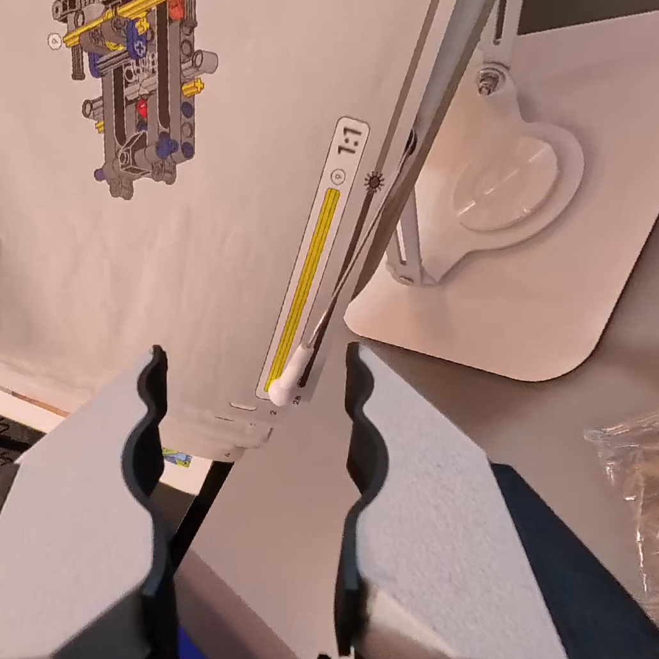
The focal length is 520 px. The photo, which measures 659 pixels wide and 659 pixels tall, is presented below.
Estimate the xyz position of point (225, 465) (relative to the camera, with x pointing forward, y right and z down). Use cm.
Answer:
(40.3, -8.8, 11.3)

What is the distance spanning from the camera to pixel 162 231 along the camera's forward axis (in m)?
0.17

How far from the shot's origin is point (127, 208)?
167 millimetres

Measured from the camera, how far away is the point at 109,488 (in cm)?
7.8

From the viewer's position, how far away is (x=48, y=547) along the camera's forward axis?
6.6 cm

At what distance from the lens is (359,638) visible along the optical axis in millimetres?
68

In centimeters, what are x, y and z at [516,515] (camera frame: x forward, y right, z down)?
(8.3, 2.9, 3.0)

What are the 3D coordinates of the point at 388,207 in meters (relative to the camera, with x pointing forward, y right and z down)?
(0.190, 0.018, -0.040)

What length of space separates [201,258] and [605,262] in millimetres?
234

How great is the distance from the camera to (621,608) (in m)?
0.07

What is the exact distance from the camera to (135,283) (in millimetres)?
171

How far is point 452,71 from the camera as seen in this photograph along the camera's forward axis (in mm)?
186

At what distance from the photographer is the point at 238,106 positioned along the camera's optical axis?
164 mm
